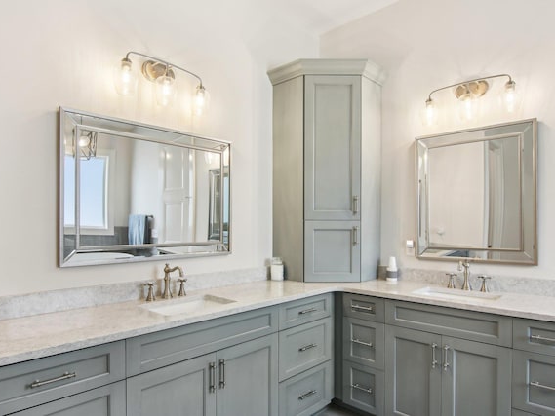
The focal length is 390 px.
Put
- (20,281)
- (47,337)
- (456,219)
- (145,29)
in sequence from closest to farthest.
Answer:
(47,337) < (20,281) < (145,29) < (456,219)

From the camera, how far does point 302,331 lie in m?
2.47

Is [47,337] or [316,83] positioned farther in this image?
[316,83]

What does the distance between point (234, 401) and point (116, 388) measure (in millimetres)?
702

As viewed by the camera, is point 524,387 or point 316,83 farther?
point 316,83

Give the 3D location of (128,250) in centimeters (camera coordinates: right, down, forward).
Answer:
(-85, 24, 217)

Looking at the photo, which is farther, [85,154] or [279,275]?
[279,275]

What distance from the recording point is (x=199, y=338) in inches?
73.5

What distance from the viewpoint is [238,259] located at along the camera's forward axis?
2825 millimetres

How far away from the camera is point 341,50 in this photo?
342 cm

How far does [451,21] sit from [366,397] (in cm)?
271

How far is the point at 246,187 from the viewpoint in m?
2.90

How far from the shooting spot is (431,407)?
231 cm

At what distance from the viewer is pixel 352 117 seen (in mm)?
2924

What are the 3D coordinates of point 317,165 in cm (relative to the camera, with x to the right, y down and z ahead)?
(30, -33, 293)

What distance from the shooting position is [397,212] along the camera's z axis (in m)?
3.06

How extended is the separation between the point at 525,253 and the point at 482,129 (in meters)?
0.85

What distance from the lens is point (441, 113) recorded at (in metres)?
2.85

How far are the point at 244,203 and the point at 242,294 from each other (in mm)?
758

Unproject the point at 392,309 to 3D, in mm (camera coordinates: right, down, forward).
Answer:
(732, 646, 2480)

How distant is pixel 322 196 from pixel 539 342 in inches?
61.6

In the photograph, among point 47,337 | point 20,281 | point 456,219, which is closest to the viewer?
point 47,337

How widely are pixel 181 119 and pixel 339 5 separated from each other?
1.71 meters
